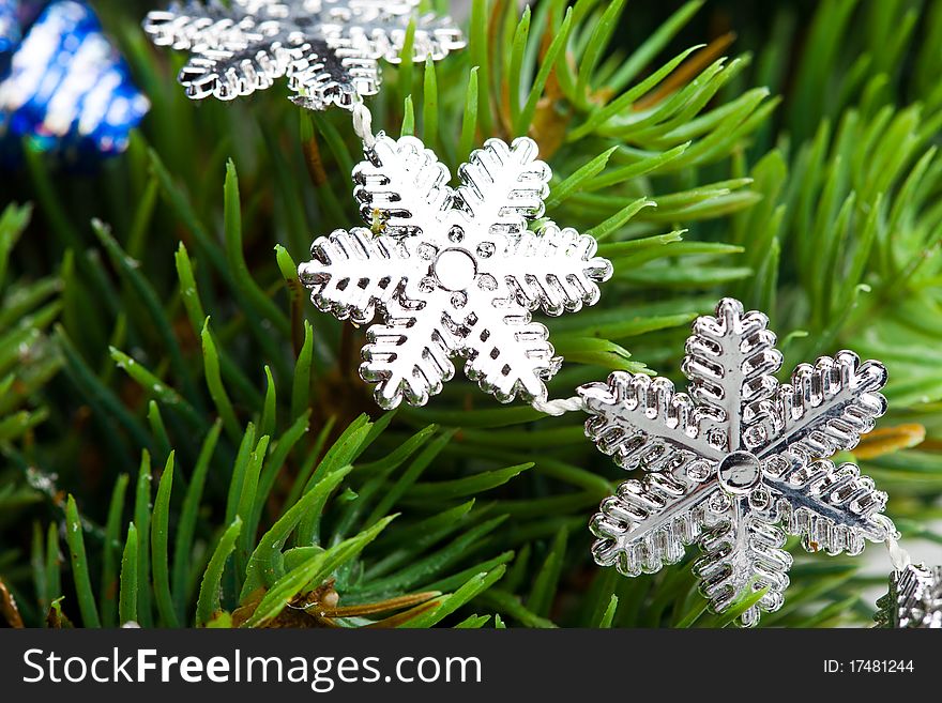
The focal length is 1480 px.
Query: What's the actual width across the silver snowflake ornament at column 737, row 462?
A. 3.0 cm B. 5.8 cm
Result: A.
Query: Range to the silver snowflake ornament at column 737, row 462?
A. 23.6 cm B. 14.2 cm C. 8.6 cm
Result: B.
